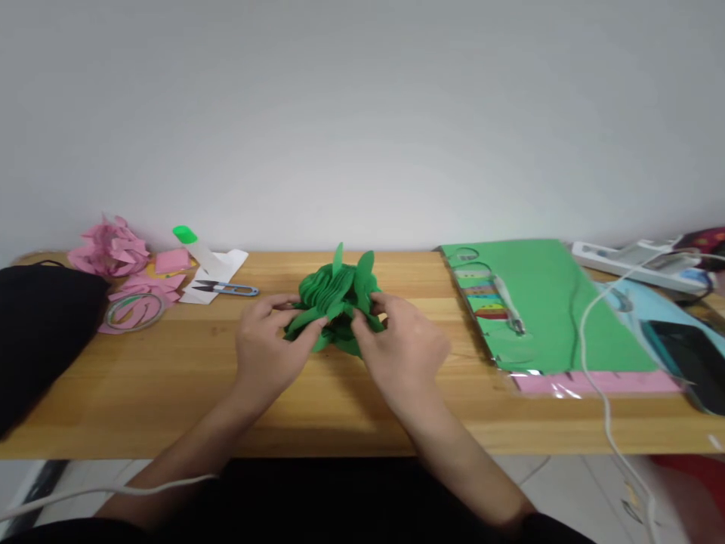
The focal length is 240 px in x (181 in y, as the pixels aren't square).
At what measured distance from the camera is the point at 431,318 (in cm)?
40.4

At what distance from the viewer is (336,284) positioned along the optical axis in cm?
23.6

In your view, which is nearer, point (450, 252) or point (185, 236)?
point (185, 236)

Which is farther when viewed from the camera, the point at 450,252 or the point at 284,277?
the point at 450,252

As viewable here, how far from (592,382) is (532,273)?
212mm

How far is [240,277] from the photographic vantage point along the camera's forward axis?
0.40 metres

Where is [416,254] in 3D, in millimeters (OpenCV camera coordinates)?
(105, -47, 503)

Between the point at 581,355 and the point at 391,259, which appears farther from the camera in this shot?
the point at 391,259

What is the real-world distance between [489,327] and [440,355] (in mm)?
213

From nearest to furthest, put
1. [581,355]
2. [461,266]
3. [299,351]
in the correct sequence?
[299,351] → [581,355] → [461,266]

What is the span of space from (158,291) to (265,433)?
0.32 m

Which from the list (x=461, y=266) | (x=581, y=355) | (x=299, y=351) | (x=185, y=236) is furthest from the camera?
(x=461, y=266)

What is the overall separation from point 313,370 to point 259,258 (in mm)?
274

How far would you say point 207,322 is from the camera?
0.34 m

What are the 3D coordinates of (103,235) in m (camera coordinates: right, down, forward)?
(-0.398, -0.074, 0.312)

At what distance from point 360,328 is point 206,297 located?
0.29 meters

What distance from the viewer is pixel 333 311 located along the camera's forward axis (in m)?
0.27

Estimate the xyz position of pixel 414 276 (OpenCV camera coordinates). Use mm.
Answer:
(92, 11, 459)

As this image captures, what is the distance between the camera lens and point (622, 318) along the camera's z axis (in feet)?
1.38

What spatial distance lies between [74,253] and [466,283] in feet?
2.08

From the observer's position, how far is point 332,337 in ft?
0.95

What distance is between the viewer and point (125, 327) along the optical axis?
31.1 centimetres

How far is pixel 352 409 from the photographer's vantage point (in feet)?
0.96
